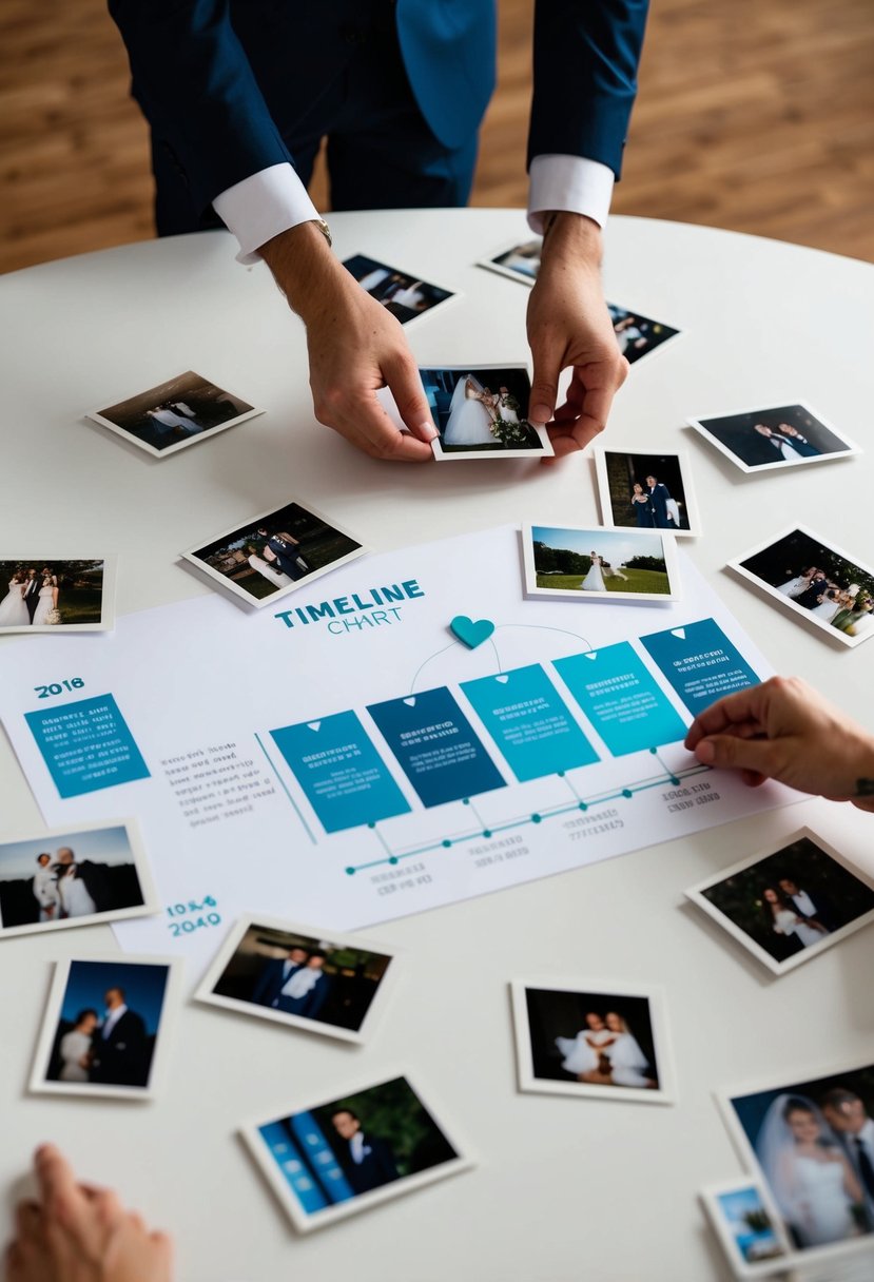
- real length of the white-bordered photo @ [354, 1151] (meters)?
- approx. 0.10 m
- Which is further into the scene, the white-bordered photo @ [354, 1151] or the white dress shirt cuff @ [265, 208]?
- the white dress shirt cuff
- What's the minimum gripper opening that fits around the white dress shirt cuff @ [265, 208] (meters)?
- approx. 0.06 m
- What is the true length of the photo with green lawn @ [599, 563], not its size in pixels (meters)?
- approx. 0.10 m
- Estimate depth: the photo with green lawn @ [599, 563]. [meters]
- approx. 1.27 m
